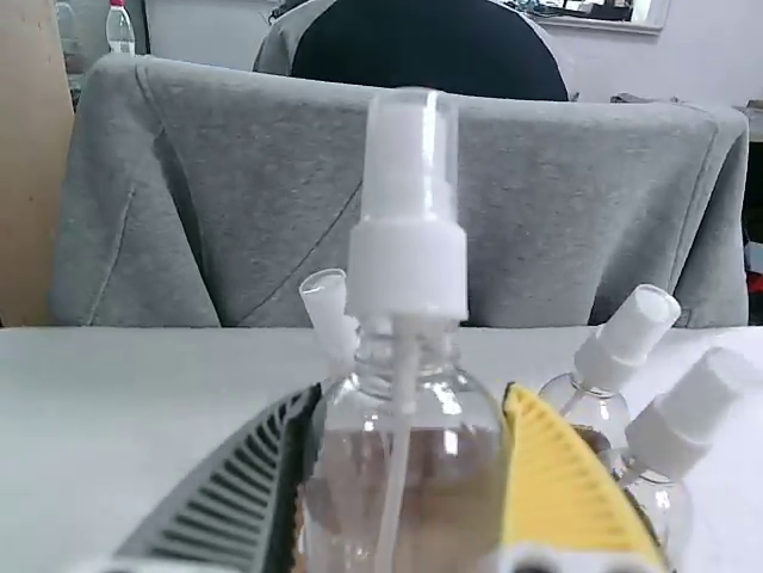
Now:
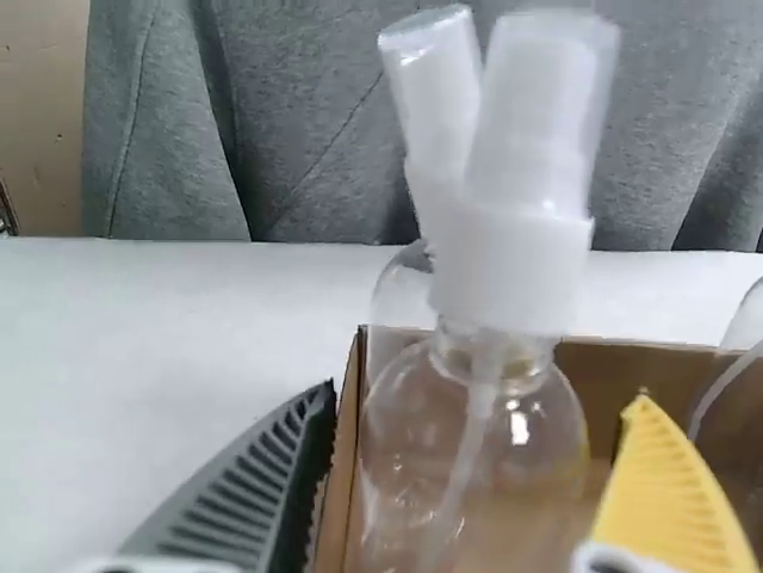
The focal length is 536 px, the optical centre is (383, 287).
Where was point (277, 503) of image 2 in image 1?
on the gripper
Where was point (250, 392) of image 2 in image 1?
hidden
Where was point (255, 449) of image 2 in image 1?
on the gripper
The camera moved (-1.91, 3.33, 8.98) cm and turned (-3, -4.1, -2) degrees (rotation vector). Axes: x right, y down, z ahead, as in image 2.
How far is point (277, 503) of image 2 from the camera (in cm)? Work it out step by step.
Match in image 1: it moves with the camera, so can't triangulate
Estimated depth ≈ 8.8 cm
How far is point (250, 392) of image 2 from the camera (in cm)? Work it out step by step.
Match in image 1: hidden, so can't triangulate
Estimated depth ≈ 23.9 cm
